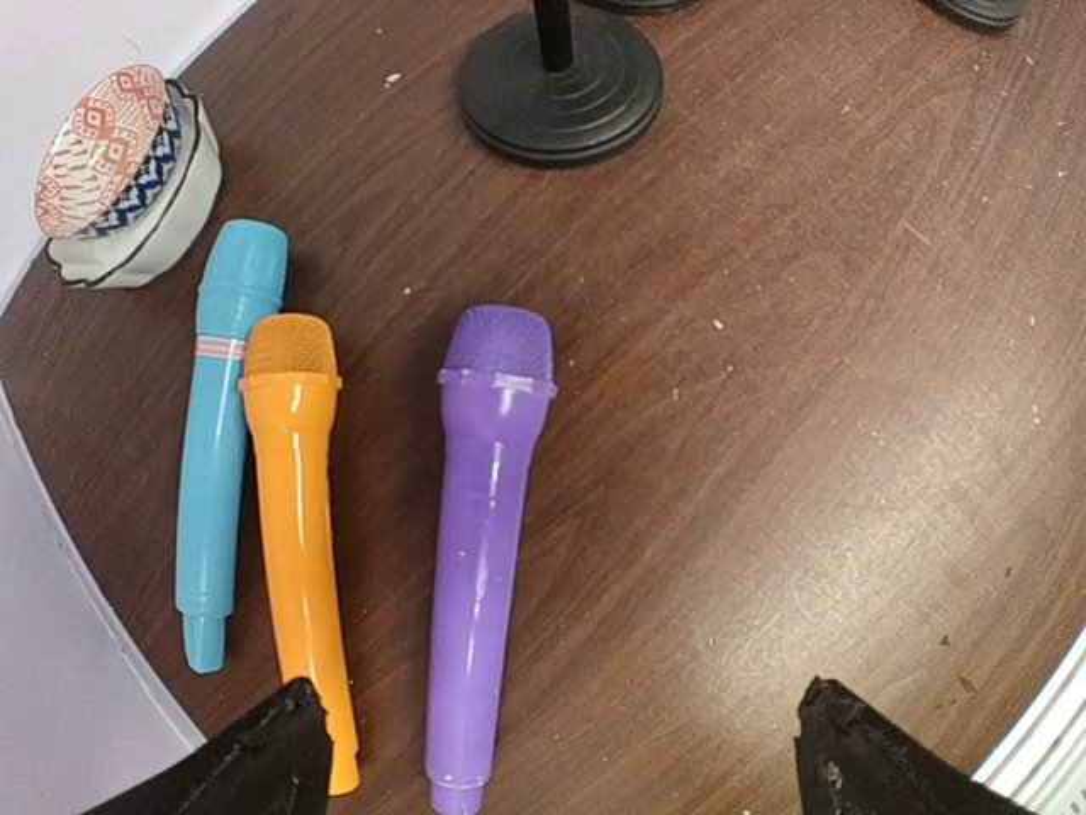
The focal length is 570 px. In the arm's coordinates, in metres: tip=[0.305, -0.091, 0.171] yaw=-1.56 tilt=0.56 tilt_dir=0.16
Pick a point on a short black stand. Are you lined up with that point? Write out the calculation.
Short black stand: pixel (560, 85)
Going straight down, the gripper lands at: (597, 586)
Offset right in the image ≈ -0.014 m
Offset up in the image ≈ 0.247 m
Image right, in the arm's axes = (cos(yaw), sin(yaw)) = (cos(-1.56), sin(-1.56)) = (0.011, -1.000)
Image up, in the arm's axes = (-sin(yaw), cos(yaw)) = (1.000, 0.011)
Move = offset right × image right + offset up × image up = -0.014 × (0.011, -1.000) + 0.247 × (1.000, 0.011) = (0.247, 0.017) m
Target = tip + move = (0.305, -0.091) + (0.247, 0.017) = (0.552, -0.074) m
Distance to move = √(0.247² + 0.017²) = 0.248 m
Lined up (within 0.02 m)? 0.248 ≥ 0.02, so no
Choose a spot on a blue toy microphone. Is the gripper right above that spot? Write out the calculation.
Blue toy microphone: pixel (243, 284)
Going straight down, the gripper lands at: (597, 586)
Offset right in the image ≈ -0.167 m
Offset up in the image ≈ 0.139 m
Image right, in the arm's axes = (cos(yaw), sin(yaw)) = (cos(-1.56), sin(-1.56)) = (0.011, -1.000)
Image up, in the arm's axes = (-sin(yaw), cos(yaw)) = (1.000, 0.011)
Move = offset right × image right + offset up × image up = -0.167 × (0.011, -1.000) + 0.139 × (1.000, 0.011) = (0.137, 0.169) m
Target = tip + move = (0.305, -0.091) + (0.137, 0.169) = (0.442, 0.078) m
Distance to move = √(0.137² + 0.169²) = 0.218 m
Lined up (within 0.02 m)? 0.218 ≥ 0.02, so no
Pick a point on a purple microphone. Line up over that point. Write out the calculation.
Purple microphone: pixel (496, 377)
Going straight down, the gripper lands at: (597, 586)
Offset right in the image ≈ -0.037 m
Offset up in the image ≈ 0.086 m
Image right, in the arm's axes = (cos(yaw), sin(yaw)) = (cos(-1.56), sin(-1.56)) = (0.011, -1.000)
Image up, in the arm's axes = (-sin(yaw), cos(yaw)) = (1.000, 0.011)
Move = offset right × image right + offset up × image up = -0.037 × (0.011, -1.000) + 0.086 × (1.000, 0.011) = (0.086, 0.038) m
Target = tip + move = (0.305, -0.091) + (0.086, 0.038) = (0.391, -0.053) m
Distance to move = √(0.086² + 0.038²) = 0.094 m
Lined up before the move (within 0.02 m)? 0.094 ≥ 0.02, so no
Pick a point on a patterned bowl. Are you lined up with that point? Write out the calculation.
Patterned bowl: pixel (111, 157)
Going straight down, the gripper lands at: (597, 586)
Offset right in the image ≈ -0.285 m
Offset up in the image ≈ 0.233 m
Image right, in the arm's axes = (cos(yaw), sin(yaw)) = (cos(-1.56), sin(-1.56)) = (0.011, -1.000)
Image up, in the arm's axes = (-sin(yaw), cos(yaw)) = (1.000, 0.011)
Move = offset right × image right + offset up × image up = -0.285 × (0.011, -1.000) + 0.233 × (1.000, 0.011) = (0.230, 0.288) m
Target = tip + move = (0.305, -0.091) + (0.230, 0.288) = (0.535, 0.197) m
Distance to move = √(0.230² + 0.288²) = 0.369 m
Lined up (within 0.02 m)? 0.369 ≥ 0.02, so no
